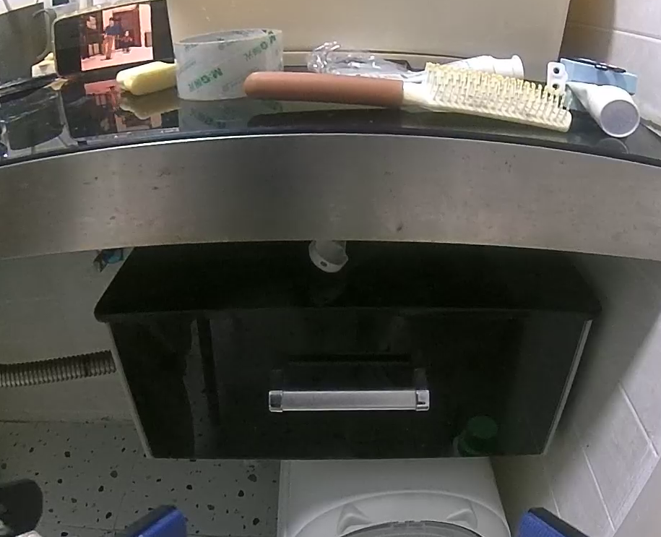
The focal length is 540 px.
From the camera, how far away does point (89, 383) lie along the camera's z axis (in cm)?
107.3

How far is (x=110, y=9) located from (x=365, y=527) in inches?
25.93

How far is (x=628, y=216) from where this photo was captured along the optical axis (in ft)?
1.056

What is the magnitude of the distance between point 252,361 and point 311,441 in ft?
0.385

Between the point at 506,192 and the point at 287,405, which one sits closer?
the point at 506,192

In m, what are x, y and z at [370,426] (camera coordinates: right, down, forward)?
(0.040, 0.156, 0.517)

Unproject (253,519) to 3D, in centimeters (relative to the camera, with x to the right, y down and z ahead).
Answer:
(-14.8, 45.5, 90.5)

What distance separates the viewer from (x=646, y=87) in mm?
387

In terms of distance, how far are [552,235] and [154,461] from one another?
962 millimetres

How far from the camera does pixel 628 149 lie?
310 mm

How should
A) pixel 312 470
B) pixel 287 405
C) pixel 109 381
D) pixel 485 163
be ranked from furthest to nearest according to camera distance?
pixel 109 381, pixel 312 470, pixel 287 405, pixel 485 163

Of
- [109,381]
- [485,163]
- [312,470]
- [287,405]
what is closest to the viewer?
[485,163]

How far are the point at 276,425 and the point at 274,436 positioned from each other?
0.017 meters

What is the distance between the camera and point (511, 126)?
320 mm

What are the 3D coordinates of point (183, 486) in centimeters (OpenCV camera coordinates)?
(-29.9, 42.1, 97.4)

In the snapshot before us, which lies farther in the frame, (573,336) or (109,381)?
(109,381)

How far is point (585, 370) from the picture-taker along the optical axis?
49.7 centimetres

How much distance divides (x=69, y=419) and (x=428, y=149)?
1130 millimetres

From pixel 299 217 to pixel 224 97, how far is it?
0.384 ft

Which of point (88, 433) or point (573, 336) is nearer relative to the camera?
point (573, 336)

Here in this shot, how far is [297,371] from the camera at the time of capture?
47.6cm

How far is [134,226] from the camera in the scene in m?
0.334

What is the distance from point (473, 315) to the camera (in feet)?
1.495
